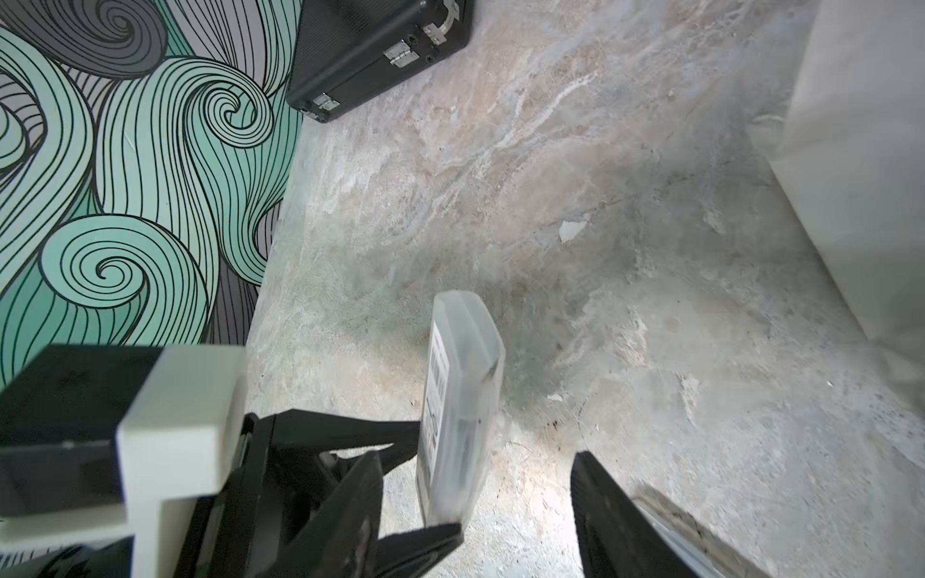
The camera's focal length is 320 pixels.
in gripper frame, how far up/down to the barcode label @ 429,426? 0.029 m down
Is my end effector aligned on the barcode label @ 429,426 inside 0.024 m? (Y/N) N
